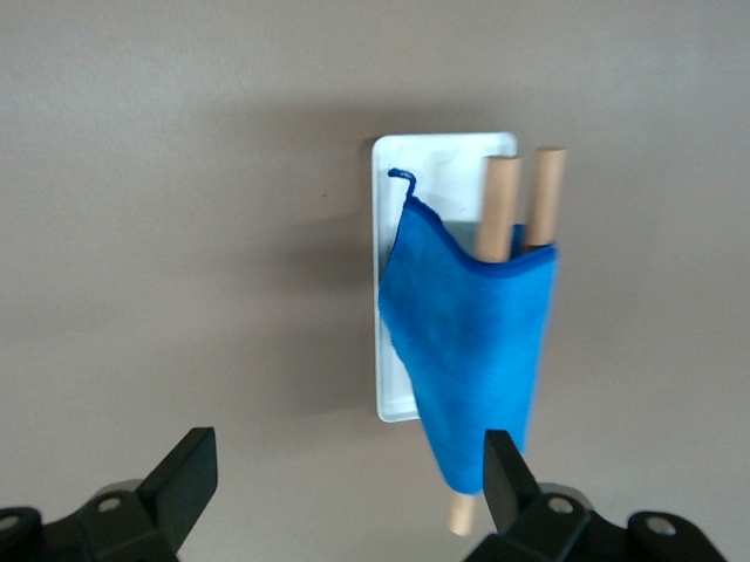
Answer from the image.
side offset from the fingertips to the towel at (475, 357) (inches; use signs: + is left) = -2.4
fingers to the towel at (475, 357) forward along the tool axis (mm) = 81
